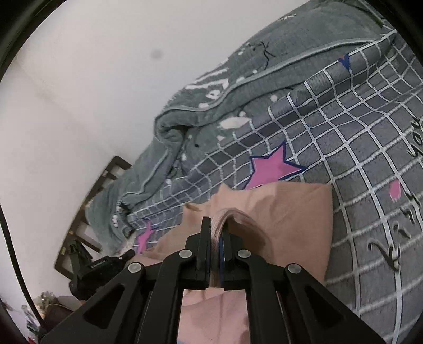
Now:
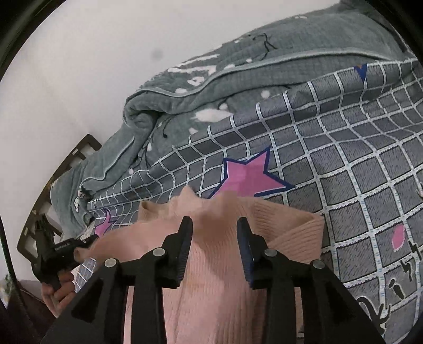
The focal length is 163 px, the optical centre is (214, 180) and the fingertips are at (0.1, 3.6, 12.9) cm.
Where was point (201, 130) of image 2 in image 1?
[227, 136]
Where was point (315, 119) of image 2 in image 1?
[317, 110]
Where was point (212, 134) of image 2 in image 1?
[237, 138]
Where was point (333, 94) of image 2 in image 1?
[326, 87]
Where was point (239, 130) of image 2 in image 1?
[258, 131]
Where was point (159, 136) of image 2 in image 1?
[192, 146]
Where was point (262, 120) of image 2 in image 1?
[274, 120]
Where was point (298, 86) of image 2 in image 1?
[297, 87]
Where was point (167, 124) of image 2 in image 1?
[197, 135]
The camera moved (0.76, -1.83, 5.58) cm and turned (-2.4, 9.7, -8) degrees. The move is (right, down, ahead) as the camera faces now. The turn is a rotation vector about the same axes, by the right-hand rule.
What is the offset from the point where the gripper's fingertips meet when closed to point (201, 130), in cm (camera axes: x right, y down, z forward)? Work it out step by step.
Match in image 1: (227, 136)
Lens distortion: small
With the camera's turn undone = (227, 136) rotated by (2.4, -9.7, 8) degrees = (206, 129)
Disparity in x = 206 - 201 = 5 px, too small to triangulate
Depth by eye ≈ 26.8 cm
Right of the camera ≈ -2.3 cm
Down from the camera ≈ -8.4 cm
Offset = (right, down, depth) - fingertips = (-2.3, -8.4, 26.8) - (0.1, 3.6, 12.9) = (-2.4, -12.0, 13.9) cm
Between the fingers? no
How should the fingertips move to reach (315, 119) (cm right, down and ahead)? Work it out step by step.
Match in image 1: (317, 110)
Lens distortion: too large to triangulate
Depth by eye ≈ 19.7 cm
Right of the camera ≈ 14.9 cm
Down from the camera ≈ -9.1 cm
Offset = (right, down, depth) - fingertips = (14.9, -9.1, 19.7) - (0.1, 3.6, 12.9) = (14.8, -12.7, 6.8) cm
Between the fingers? no
